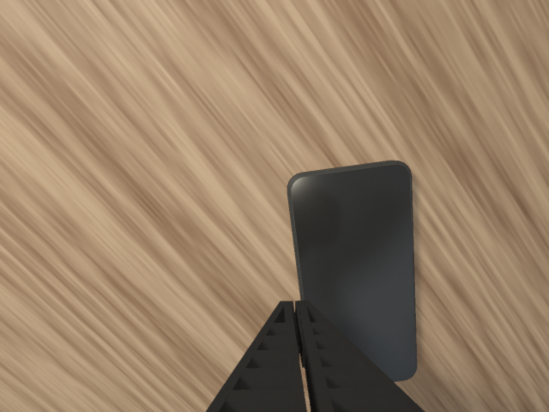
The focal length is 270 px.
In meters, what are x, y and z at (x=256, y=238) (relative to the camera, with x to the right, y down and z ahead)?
(-0.010, 0.019, 0.159)

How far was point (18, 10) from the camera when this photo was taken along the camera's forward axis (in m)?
0.133

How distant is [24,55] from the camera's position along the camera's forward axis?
0.449 feet

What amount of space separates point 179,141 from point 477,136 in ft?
0.539

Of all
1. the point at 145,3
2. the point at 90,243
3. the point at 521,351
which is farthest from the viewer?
the point at 521,351

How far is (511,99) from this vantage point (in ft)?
0.477

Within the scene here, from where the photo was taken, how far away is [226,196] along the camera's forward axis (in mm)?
154

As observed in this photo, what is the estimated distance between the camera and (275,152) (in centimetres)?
14.9

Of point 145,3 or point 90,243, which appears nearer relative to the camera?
point 145,3

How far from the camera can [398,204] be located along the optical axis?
0.148 metres

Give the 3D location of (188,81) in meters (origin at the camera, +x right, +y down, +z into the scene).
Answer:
(-0.045, -0.065, 0.141)

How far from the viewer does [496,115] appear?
5.78 inches

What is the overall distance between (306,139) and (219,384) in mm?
168

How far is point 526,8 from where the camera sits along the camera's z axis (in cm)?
13.6

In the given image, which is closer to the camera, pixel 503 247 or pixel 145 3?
pixel 145 3

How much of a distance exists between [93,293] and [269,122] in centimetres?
14.8

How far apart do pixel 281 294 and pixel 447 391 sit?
13.6cm
